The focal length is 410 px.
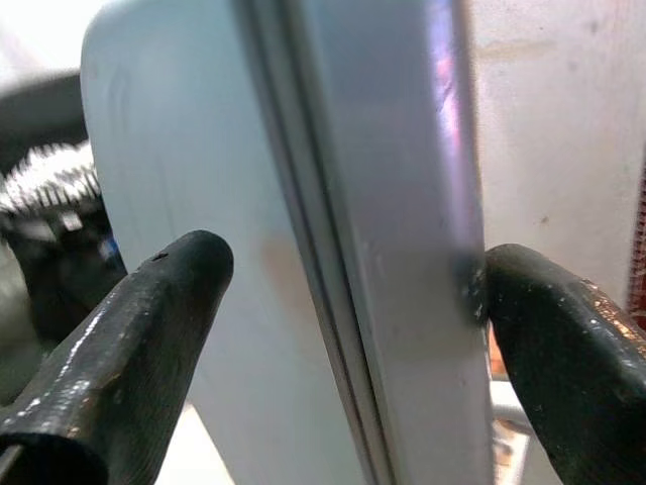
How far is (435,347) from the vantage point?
0.10 meters

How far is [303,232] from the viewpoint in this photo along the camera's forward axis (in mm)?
90

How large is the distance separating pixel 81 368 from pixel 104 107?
0.394 ft

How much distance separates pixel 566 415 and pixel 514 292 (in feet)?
0.08

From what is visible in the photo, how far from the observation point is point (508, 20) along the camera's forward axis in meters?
0.70

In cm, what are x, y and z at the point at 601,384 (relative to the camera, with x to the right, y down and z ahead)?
(4.2, 2.2, 6.0)

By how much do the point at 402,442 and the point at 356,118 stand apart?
0.09 metres

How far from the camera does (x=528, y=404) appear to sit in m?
0.08

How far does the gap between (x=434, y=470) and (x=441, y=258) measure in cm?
6.8

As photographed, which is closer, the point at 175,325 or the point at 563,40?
the point at 175,325

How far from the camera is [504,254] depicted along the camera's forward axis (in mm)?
88

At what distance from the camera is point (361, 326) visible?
93 millimetres

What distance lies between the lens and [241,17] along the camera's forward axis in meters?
0.08

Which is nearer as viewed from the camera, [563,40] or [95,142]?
[95,142]

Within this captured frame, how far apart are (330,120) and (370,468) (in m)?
0.10

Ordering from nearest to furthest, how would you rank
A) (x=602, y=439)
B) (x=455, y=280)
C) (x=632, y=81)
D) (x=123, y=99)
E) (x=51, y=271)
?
(x=602, y=439), (x=455, y=280), (x=123, y=99), (x=632, y=81), (x=51, y=271)

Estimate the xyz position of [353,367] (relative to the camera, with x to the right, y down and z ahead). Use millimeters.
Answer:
(8, 32, 103)

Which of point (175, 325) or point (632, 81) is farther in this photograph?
point (632, 81)

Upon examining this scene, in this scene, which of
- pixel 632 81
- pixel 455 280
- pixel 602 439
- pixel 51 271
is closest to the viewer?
pixel 602 439

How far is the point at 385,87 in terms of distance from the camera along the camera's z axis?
0.07 m

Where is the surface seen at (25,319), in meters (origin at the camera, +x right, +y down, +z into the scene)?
(-0.591, 0.162, 0.812)

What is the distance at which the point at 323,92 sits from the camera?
7.3 cm

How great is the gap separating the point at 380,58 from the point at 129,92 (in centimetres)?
9.3
